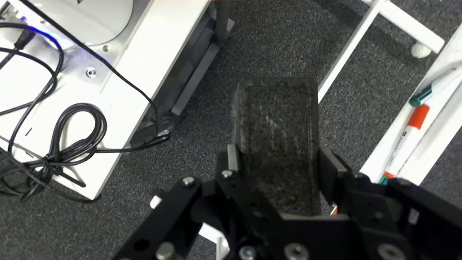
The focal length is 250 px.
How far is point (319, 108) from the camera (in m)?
1.214
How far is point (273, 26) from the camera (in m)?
1.159
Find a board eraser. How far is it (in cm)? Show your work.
Pixel: (275, 144)
Endpoints: (237, 147), (318, 145)
Size in the image = √((318 − 237)² + (147 − 145)²) = 81 px
Physical size ≈ 5.1 cm
Distance = focal length × physical size / size in the image = 250 × 5.1 / 81 = 15.7 cm
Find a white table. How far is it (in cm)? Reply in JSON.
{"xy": [144, 61], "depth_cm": 42.6}
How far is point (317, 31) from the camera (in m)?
1.170
